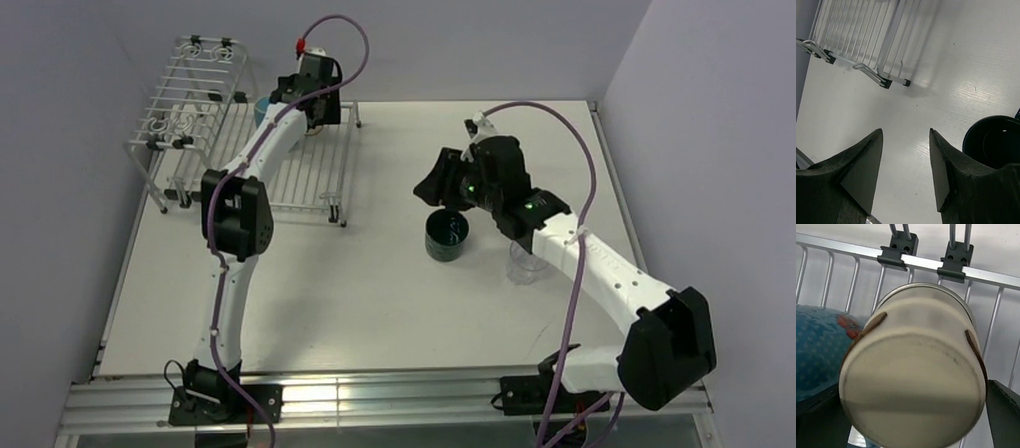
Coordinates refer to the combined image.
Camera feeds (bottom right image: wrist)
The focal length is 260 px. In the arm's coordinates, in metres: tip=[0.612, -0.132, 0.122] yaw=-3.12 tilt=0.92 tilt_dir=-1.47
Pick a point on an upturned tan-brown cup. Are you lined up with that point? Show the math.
Upturned tan-brown cup: pixel (912, 386)
Spot straight below the gripper: (921, 384)
Error right in the picture ≈ 0.003 m
Error up in the picture ≈ 0.003 m
Picture right, in the arm's axes = (cos(yaw), sin(yaw)) = (cos(-3.12), sin(-3.12)) = (-1.000, -0.022)
Picture up, in the arm's axes = (-sin(yaw), cos(yaw)) = (0.022, -1.000)
Move = error right · picture right + error up · picture up = 0.003 · (-1.000, -0.022) + 0.003 · (0.022, -1.000) = (-0.003, -0.003) m
Goal = tip + move = (0.612, -0.132) + (-0.003, -0.003) = (0.609, -0.135) m
Distance to move = √((-0.003)² + (-0.003)²) = 0.004 m
Lined up (within 0.02 m)? 0.004 < 0.02, so yes
